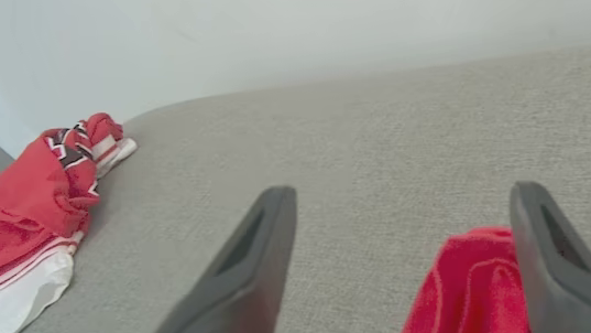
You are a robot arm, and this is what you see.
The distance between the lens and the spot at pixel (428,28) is 52.5 cm.
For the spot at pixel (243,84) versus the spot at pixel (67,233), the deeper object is the spot at pixel (243,84).
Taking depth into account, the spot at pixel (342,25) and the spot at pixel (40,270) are 35.8 cm apart.
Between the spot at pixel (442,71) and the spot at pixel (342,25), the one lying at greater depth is the spot at pixel (342,25).
